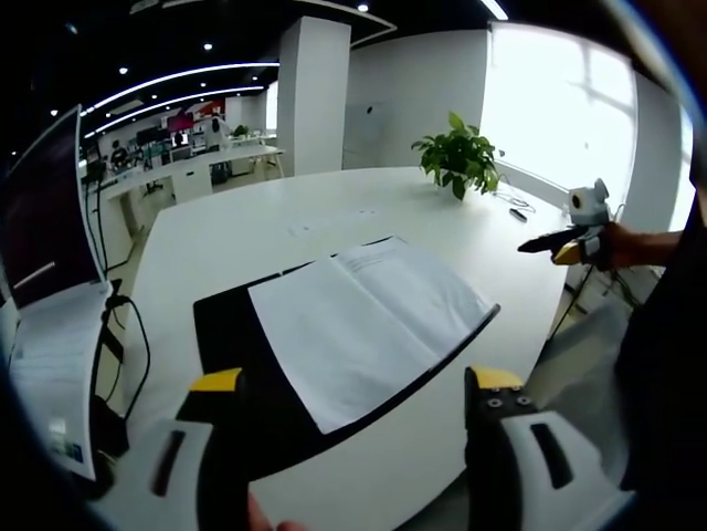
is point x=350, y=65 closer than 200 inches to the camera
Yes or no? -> yes
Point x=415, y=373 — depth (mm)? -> 275
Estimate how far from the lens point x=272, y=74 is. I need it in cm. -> 458.3
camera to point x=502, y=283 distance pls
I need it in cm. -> 45.2
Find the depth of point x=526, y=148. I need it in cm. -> 166.7
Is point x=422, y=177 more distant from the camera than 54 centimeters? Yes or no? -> yes
